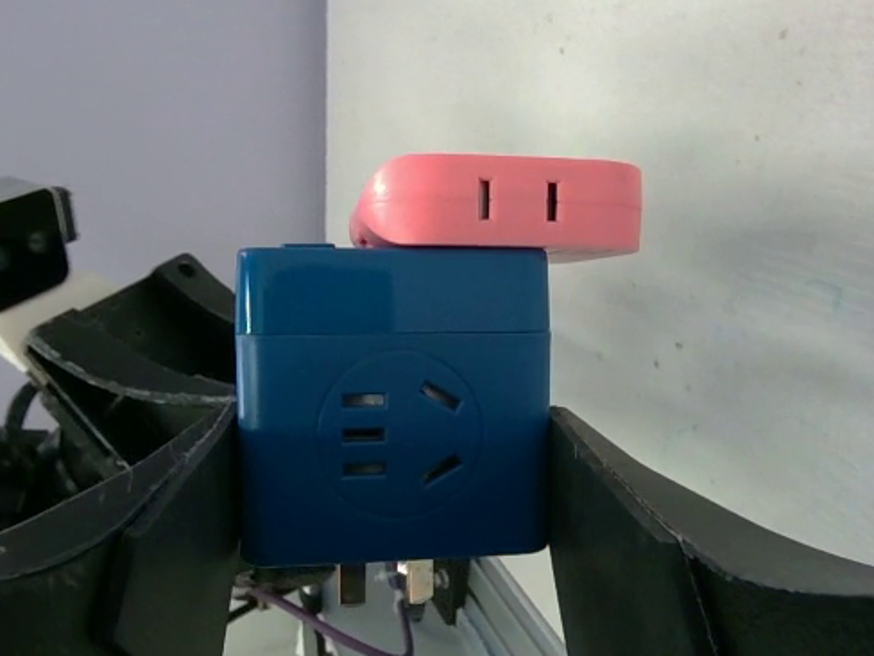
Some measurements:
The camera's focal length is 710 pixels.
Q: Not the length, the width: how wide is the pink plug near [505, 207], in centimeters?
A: I'd put it at 1.6 cm.
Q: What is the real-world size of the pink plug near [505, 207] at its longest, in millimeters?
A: Roughly 52 mm.
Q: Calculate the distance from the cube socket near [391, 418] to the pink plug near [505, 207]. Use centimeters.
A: Just about 4.3 cm.
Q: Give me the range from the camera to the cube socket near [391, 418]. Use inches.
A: 5.0 in from the camera.
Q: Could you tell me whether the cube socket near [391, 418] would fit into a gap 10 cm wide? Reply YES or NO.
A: YES.
